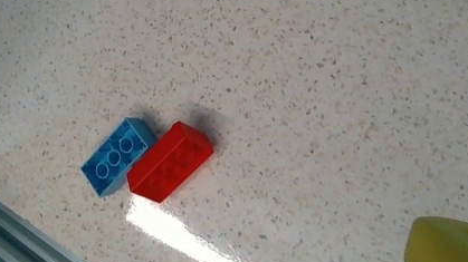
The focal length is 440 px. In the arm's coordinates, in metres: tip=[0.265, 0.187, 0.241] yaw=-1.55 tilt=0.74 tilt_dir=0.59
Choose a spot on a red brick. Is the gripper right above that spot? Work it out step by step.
Red brick: pixel (171, 161)
Spot straight below the gripper: (338, 169)
Offset right in the image ≈ -0.115 m
Offset up in the image ≈ 0.005 m
Image right, in the arm's axes = (cos(yaw), sin(yaw)) = (cos(-1.55), sin(-1.55)) = (0.021, -1.000)
Image up, in the arm's axes = (-sin(yaw), cos(yaw)) = (1.000, 0.021)
Move = offset right · image right + offset up · image up = -0.115 · (0.021, -1.000) + 0.005 · (1.000, 0.021) = (0.003, 0.115) m
New position = tip + move = (0.265, 0.187) + (0.003, 0.115) = (0.268, 0.302) m
Distance to move = √(0.003² + 0.115²) = 0.115 m
Lined up (within 0.02 m)? 0.115 ≥ 0.02, so no
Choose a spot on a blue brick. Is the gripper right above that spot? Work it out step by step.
Blue brick: pixel (117, 157)
Spot straight below the gripper: (338, 169)
Offset right in the image ≈ -0.175 m
Offset up in the image ≈ 0.007 m
Image right, in the arm's axes = (cos(yaw), sin(yaw)) = (cos(-1.55), sin(-1.55)) = (0.021, -1.000)
Image up, in the arm's axes = (-sin(yaw), cos(yaw)) = (1.000, 0.021)
Move = offset right · image right + offset up · image up = -0.175 · (0.021, -1.000) + 0.007 · (1.000, 0.021) = (0.003, 0.175) m
New position = tip + move = (0.265, 0.187) + (0.003, 0.175) = (0.268, 0.362) m
Distance to move = √(0.003² + 0.175²) = 0.175 m
Lined up (within 0.02 m)? 0.175 ≥ 0.02, so no
